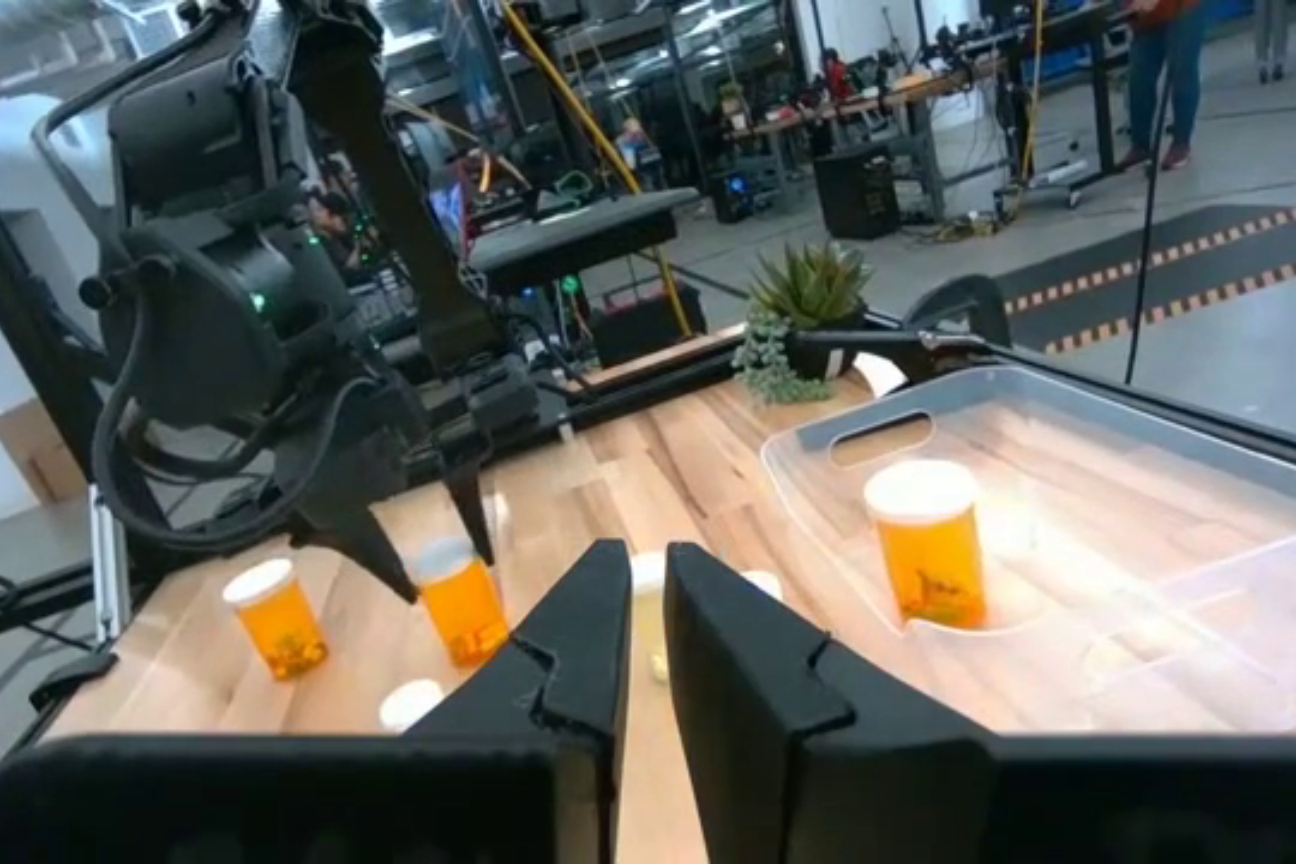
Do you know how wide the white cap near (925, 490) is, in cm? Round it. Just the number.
5
